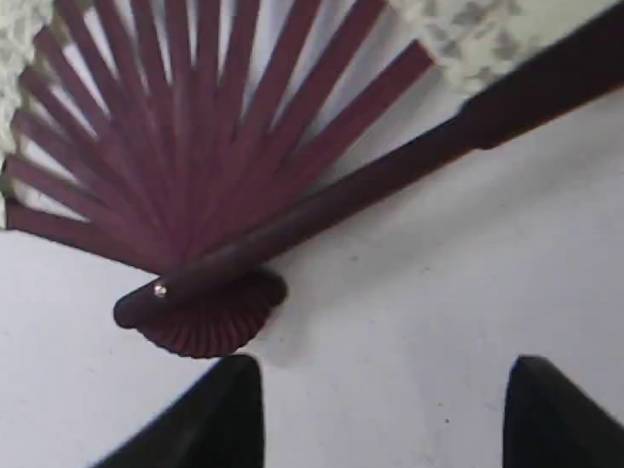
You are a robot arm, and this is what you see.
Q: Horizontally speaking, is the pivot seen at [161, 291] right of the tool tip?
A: No
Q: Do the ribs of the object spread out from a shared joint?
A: Yes, they do.
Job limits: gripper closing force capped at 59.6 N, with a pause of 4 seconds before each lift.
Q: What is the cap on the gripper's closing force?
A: 59.6 N
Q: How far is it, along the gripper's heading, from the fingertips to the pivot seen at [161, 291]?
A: ~108 mm
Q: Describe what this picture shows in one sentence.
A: A partly open folding fan with dark reddish-brown ribs and a pale patterned leaf lies on a white surface, with two dark gripper fingertips at the bottom edge.
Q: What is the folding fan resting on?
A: A white surface.
